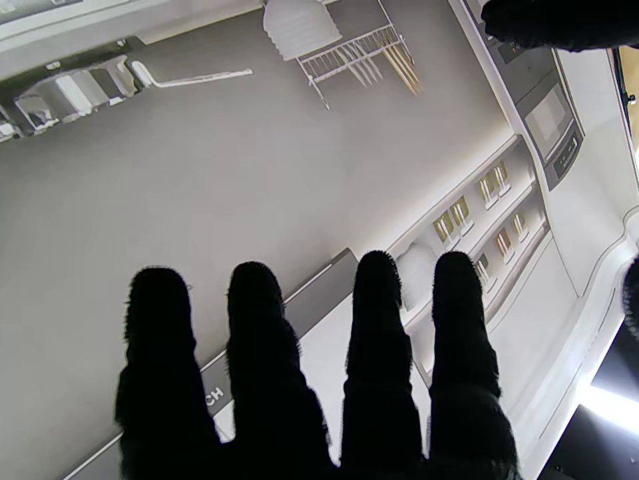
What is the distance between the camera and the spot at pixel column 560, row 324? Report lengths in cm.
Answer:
about 83.4 centimetres
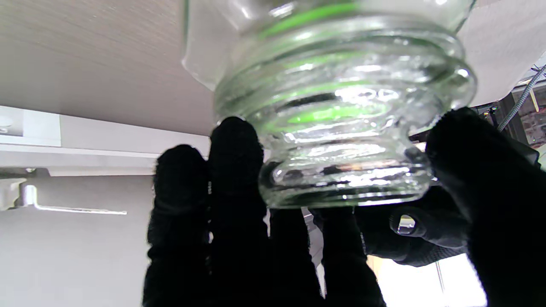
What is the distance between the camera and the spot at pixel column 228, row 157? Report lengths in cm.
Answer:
about 7.3 centimetres
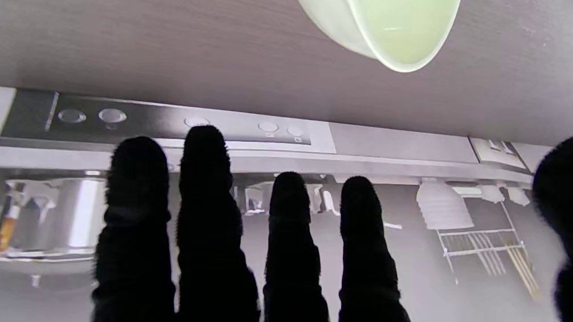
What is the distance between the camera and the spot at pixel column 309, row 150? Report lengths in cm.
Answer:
about 47.4 centimetres
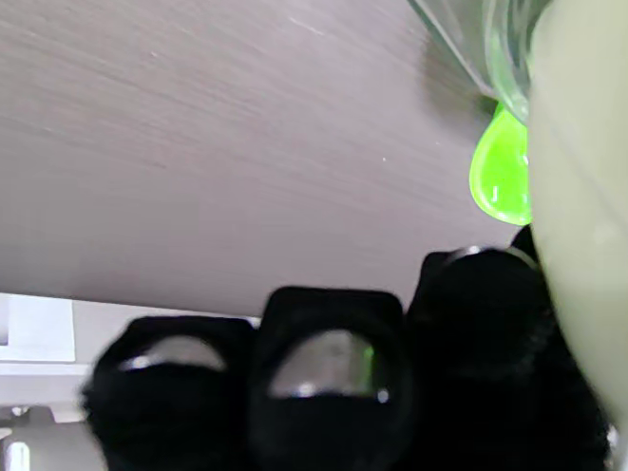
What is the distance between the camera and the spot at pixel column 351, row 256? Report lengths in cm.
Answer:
about 46.4 centimetres
